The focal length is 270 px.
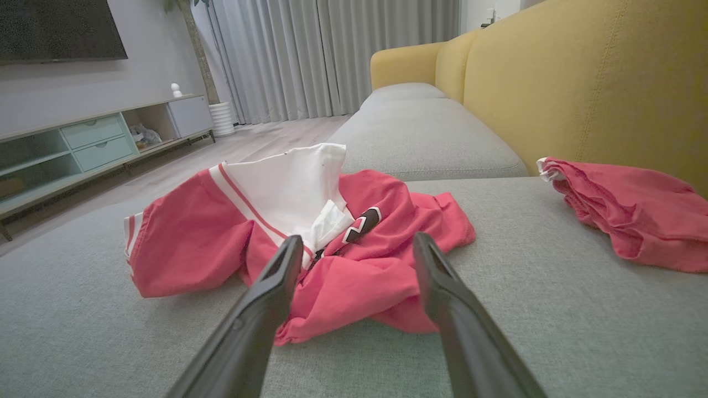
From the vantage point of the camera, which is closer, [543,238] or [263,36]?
[543,238]

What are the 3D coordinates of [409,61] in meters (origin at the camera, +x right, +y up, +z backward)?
(0.506, 1.485, -2.517)

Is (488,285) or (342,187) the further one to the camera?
(342,187)

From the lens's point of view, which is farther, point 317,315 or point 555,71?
point 555,71

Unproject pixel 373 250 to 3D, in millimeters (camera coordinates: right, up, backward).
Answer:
(16, -25, -233)

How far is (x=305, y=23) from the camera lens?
319.9 centimetres

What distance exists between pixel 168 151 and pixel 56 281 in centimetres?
307.3

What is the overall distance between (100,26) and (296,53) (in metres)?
1.939

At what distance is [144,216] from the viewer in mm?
223

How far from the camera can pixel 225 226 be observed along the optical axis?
0.265m

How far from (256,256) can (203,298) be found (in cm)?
7.1

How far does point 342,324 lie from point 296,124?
138.73 inches

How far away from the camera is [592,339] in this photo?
0.178m

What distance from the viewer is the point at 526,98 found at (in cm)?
69.2

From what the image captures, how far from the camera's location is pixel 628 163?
0.497 metres

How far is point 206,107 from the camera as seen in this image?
278.0cm

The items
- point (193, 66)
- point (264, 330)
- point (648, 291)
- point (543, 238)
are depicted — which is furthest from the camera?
point (193, 66)

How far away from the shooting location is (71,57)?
5.964 ft

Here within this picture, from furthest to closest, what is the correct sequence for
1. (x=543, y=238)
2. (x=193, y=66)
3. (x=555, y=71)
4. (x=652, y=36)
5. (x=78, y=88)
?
1. (x=193, y=66)
2. (x=78, y=88)
3. (x=555, y=71)
4. (x=652, y=36)
5. (x=543, y=238)

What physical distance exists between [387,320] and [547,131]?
0.635 metres

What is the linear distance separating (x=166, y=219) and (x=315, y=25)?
3.775 metres

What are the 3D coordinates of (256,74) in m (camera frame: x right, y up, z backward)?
(-1.288, 1.923, -3.551)

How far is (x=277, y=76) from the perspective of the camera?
352.6 centimetres
